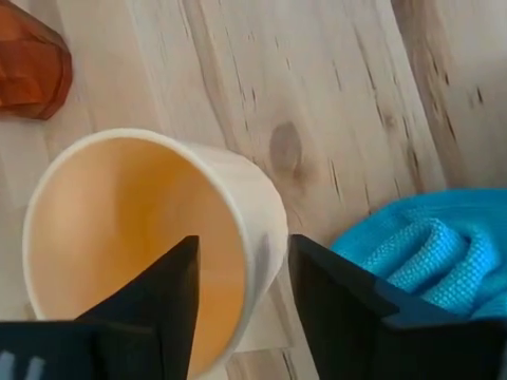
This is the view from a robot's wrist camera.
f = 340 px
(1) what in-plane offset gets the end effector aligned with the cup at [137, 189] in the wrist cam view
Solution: 43 millimetres to the left and 7 millimetres up
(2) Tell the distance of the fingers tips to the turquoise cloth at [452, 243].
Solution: around 86 millimetres
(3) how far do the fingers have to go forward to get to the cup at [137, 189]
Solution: around 36 millimetres
